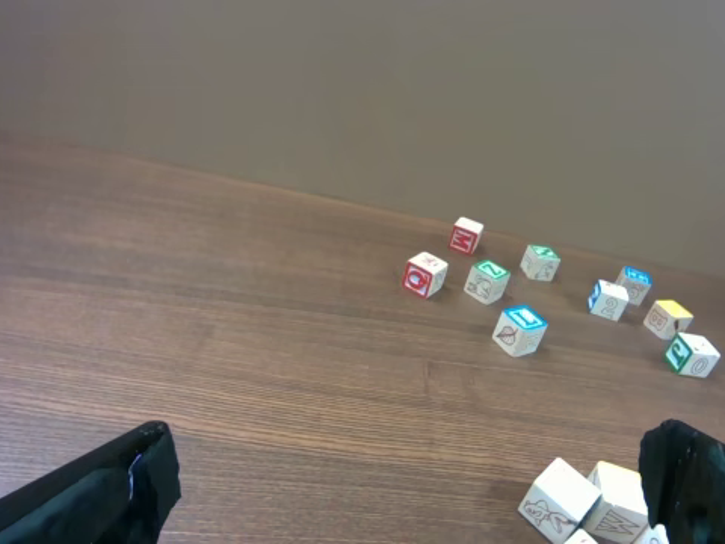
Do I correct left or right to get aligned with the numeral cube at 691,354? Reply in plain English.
Measured against the claw, the numeral cube at 691,354 lies right.
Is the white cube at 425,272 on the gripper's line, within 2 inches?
No
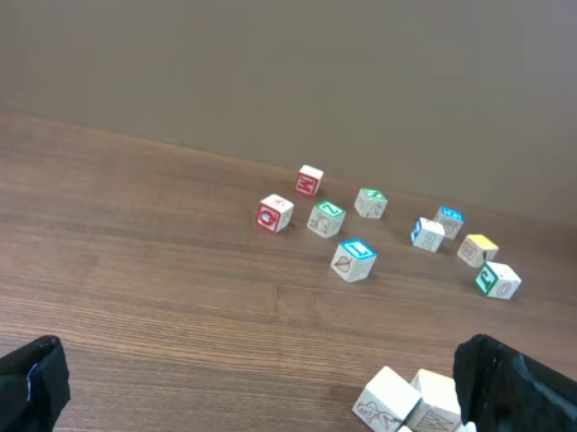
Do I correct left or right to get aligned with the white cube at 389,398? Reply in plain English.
Measured against the claw, the white cube at 389,398 lies right.
